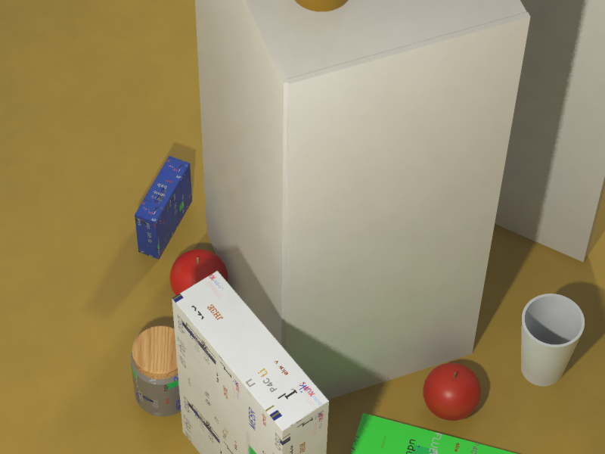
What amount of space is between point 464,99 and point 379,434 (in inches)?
18.60

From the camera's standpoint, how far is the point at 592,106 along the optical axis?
193.1cm

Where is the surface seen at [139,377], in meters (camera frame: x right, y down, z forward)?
(-0.171, 0.158, 1.969)

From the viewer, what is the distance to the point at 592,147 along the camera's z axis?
1981 millimetres

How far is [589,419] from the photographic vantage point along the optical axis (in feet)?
6.670

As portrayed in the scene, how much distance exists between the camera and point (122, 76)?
2.294 metres

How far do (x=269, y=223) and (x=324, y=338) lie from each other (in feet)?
0.621

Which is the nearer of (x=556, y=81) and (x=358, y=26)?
(x=358, y=26)

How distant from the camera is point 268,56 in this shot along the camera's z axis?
5.220ft

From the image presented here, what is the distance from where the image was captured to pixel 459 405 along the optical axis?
78.32 inches

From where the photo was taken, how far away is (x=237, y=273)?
204.8cm

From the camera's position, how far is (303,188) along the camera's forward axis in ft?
5.569

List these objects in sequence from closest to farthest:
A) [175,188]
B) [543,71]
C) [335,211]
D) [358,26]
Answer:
[358,26] < [335,211] < [543,71] < [175,188]

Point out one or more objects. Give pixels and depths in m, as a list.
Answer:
- jar [156,371]: 1.950 m

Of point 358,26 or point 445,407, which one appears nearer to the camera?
point 358,26

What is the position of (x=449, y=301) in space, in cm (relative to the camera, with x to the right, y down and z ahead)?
(15.4, 7.8, 196.4)

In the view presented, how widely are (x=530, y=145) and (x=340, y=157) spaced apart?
41.2 centimetres

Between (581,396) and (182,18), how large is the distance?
705mm
